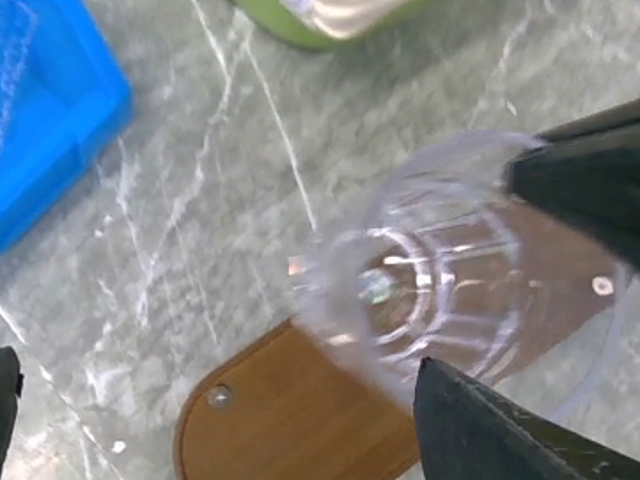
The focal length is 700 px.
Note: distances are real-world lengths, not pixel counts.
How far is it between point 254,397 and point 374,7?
20.2 cm

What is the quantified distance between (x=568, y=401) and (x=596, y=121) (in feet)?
0.89

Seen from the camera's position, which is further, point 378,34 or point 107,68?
point 378,34

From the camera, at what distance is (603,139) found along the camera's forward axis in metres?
0.18

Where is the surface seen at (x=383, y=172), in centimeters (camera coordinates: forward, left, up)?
(44.6, -3.9, 4.2)

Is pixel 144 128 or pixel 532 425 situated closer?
pixel 532 425

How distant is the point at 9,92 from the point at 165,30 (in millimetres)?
122

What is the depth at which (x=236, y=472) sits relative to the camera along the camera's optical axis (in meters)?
0.34

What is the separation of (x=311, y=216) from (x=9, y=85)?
0.608ft

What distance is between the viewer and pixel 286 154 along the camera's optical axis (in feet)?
1.43

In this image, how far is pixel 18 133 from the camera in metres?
0.40

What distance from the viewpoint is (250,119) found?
17.26 inches

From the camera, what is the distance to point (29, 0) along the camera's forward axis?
1.092ft

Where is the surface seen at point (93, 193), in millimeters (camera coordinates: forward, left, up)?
(400, 134, 27)

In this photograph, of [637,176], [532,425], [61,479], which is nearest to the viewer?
[532,425]

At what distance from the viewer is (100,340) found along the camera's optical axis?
374 millimetres

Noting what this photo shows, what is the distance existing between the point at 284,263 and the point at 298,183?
0.172 feet

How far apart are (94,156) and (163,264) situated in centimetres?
7.9

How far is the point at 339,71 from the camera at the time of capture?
0.46m

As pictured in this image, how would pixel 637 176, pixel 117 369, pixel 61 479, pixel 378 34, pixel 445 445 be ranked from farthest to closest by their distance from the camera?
pixel 378 34 → pixel 117 369 → pixel 61 479 → pixel 637 176 → pixel 445 445

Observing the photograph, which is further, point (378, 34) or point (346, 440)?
point (378, 34)

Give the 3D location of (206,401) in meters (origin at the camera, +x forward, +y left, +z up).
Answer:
(0.350, 0.058, -0.083)

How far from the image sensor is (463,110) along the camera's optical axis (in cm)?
47.4
